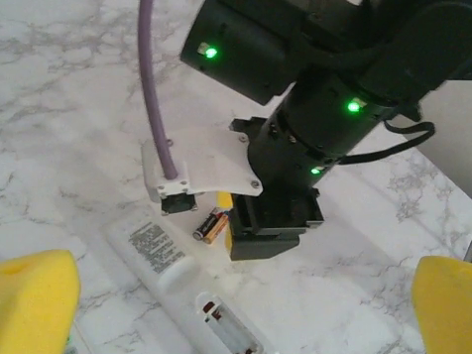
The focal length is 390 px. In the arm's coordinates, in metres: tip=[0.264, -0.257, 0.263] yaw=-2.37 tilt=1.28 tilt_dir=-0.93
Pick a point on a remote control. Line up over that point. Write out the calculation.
Remote control: at (185, 286)
Going straight down, the gripper lands: below the picture
Offset right in the picture ≈ 0.043 m
Offset up in the picture ≈ 0.095 m
Picture right, in the arm's axes = (cos(yaw), sin(yaw)) = (cos(-2.37), sin(-2.37)) = (-0.717, -0.697)
Picture up, in the arm's axes = (-sin(yaw), cos(yaw)) = (0.697, -0.717)
Move = offset right · picture right + offset up · picture up = 0.043 · (-0.717, -0.697) + 0.095 · (0.697, -0.717) = (0.035, -0.098) m
New position = tip + move = (0.264, -0.257) + (0.035, -0.098) = (0.299, -0.355) m
Distance to move = √(0.035² + (-0.098)²) = 0.104 m
Lined up to begin with (within 0.02 m)? 0.104 ≥ 0.02, so no
